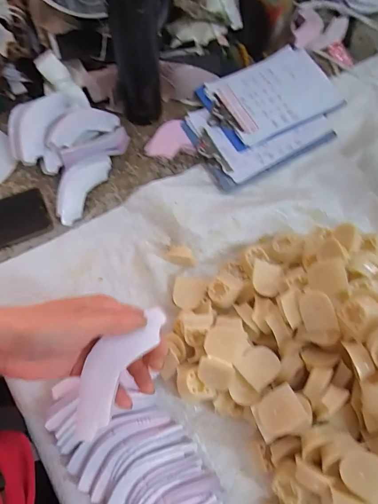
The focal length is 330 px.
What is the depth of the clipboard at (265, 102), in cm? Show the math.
Edge pixels: (232, 124), (328, 78)
Real size ~ 18.6 cm
Size in the image = sqrt((328 - 232)**2 + (124 - 78)**2) = 106 px
Distance = focal length * real size / size in the image = 330 * 18.6 / 106 = 57.9 cm
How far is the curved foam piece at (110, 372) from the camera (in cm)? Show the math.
Edge pixels: (158, 307), (77, 437)
Real size ~ 12.7 cm
Size in the image = sqrt((158 - 77)**2 + (437 - 307)**2) = 153 px
Distance = focal length * real size / size in the image = 330 * 12.7 / 153 = 27.4 cm
